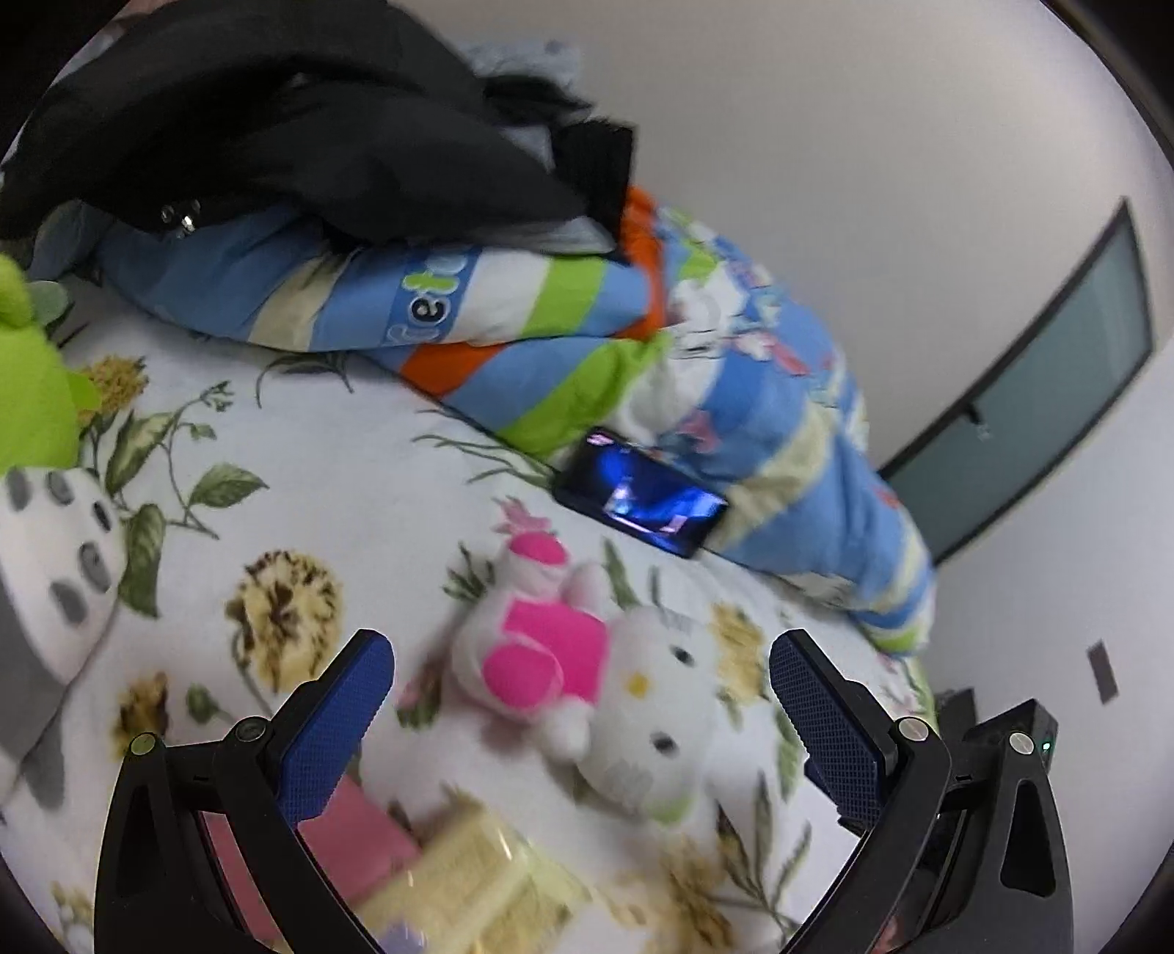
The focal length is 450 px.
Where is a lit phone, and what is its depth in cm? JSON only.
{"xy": [638, 495], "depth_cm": 39.5}
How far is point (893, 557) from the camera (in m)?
0.44
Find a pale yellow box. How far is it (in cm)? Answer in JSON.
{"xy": [469, 873], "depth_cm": 15.2}
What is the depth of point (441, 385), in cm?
35.6
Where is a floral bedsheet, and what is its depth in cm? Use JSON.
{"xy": [330, 456], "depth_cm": 29.1}
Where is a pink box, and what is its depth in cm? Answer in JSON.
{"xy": [352, 837], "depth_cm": 13.8}
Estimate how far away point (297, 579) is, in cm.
22.9
